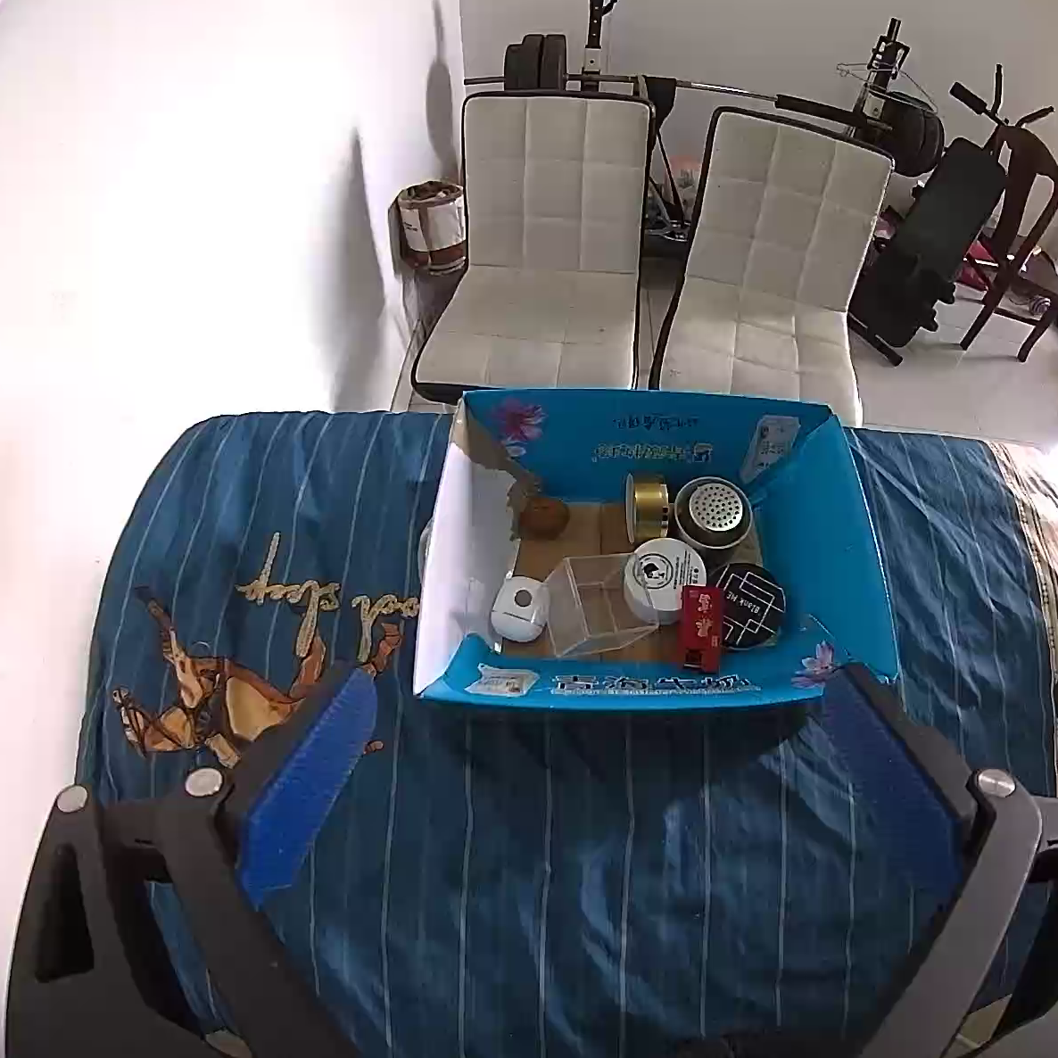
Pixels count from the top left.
(1) In the wrist camera image, does the metal strainer cup need to be moved right or left to be at the brown nut?
Solution: left
(2) which direction does the brown nut need to be dragged to reach the blue cardboard box seen at (855, 541), right or left?
Solution: right
(3) State which way the black round tin seen at (750, 606) must move sideways for it to be horizontally centred in the photo.
Solution: left
(4) Which way across the photo must the brown nut be dragged so that it reaches the red box seen at (704, 624)? Answer right or left.
Solution: right
(5) In comparison with the blue cardboard box seen at (855, 541), is the white tin seen at (665, 579) positioned left or right in the photo?
Solution: left
